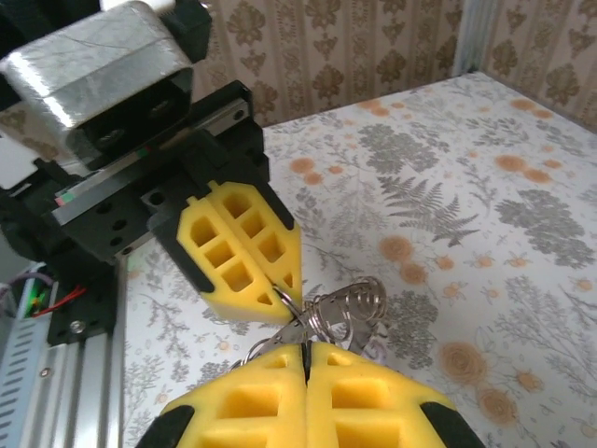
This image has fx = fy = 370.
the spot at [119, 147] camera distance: 13.5 centimetres.
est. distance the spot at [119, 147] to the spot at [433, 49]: 79.9 centimetres.
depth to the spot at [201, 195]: 15.1 centimetres.
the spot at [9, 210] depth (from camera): 33.8 centimetres.
